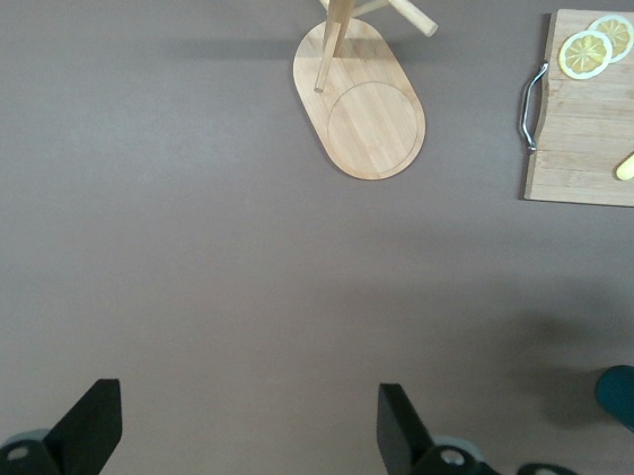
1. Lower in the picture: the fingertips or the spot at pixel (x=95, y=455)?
The spot at pixel (x=95, y=455)
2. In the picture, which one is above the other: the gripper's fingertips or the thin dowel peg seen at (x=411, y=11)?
The thin dowel peg seen at (x=411, y=11)
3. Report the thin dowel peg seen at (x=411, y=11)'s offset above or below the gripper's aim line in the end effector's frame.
Up 0.215 meters
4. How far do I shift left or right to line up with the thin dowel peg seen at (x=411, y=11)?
Right 0.107 meters
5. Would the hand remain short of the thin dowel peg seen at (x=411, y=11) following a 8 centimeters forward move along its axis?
Yes
